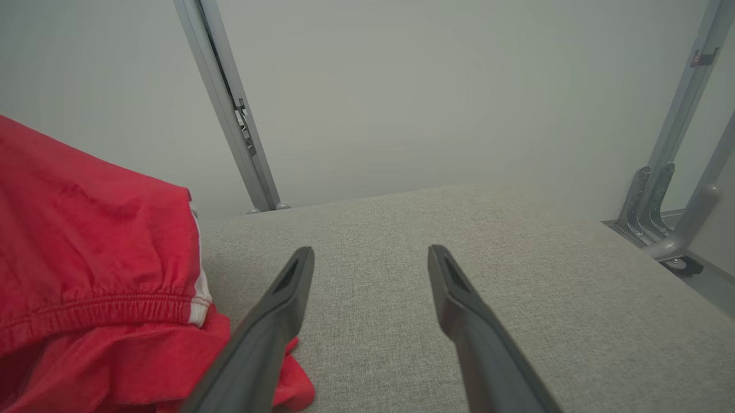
Q: Which object lies further away from the lens, the spot at pixel (387, 191) or the spot at pixel (449, 233)?
A: Measured from the camera, the farther of the spot at pixel (387, 191) and the spot at pixel (449, 233) is the spot at pixel (387, 191).
Q: Compared with the spot at pixel (430, 336), is the spot at pixel (590, 21) farther from the camera?
A: Yes.
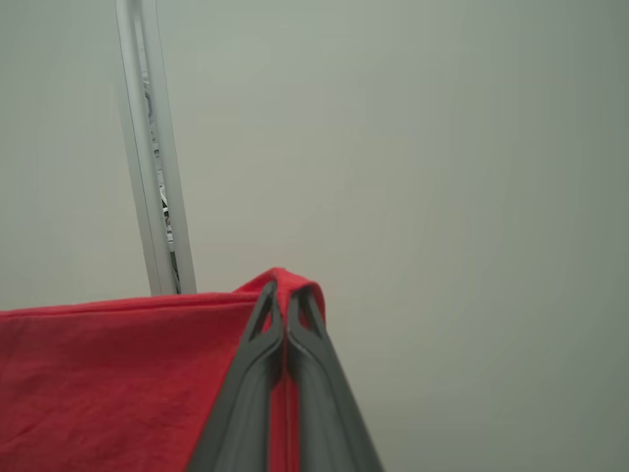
Q: Which object lies further away from the lens, the spot at pixel (80, 155) or the spot at pixel (609, 392)?
A: Measured from the camera, the farther of the spot at pixel (80, 155) and the spot at pixel (609, 392) is the spot at pixel (80, 155).
